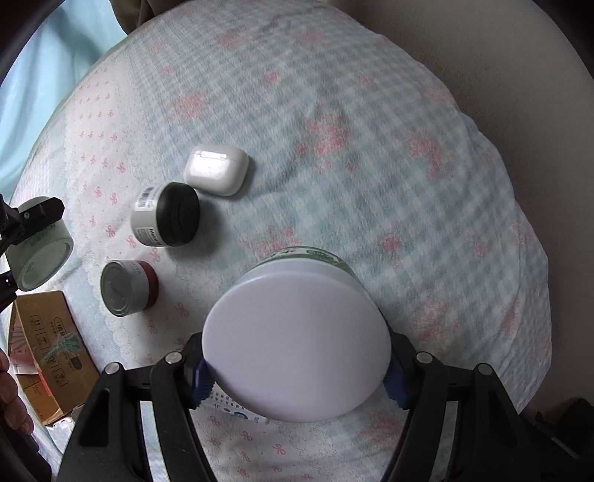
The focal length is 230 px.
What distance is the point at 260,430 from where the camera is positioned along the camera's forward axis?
0.18 metres

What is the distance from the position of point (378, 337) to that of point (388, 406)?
169mm

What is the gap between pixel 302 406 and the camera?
7.0 cm

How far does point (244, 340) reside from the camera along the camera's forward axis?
6.9 centimetres

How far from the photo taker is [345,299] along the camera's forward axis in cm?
6.5

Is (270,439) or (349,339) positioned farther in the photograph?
(270,439)

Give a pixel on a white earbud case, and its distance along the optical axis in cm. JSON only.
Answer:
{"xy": [216, 169], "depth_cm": 16.9}

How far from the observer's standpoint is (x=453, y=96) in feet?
0.60

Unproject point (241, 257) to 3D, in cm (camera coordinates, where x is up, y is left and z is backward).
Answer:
(-0.4, 4.7, -18.6)

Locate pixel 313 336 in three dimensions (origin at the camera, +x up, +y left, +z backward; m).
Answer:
(-0.025, -0.005, -0.067)

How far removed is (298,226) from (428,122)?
0.17m

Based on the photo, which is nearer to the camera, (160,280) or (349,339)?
(349,339)

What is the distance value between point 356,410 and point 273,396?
153 millimetres

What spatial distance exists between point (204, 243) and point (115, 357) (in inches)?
8.01

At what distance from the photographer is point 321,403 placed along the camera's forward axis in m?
0.07

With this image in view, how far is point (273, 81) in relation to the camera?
18.2cm

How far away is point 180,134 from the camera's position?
189 mm
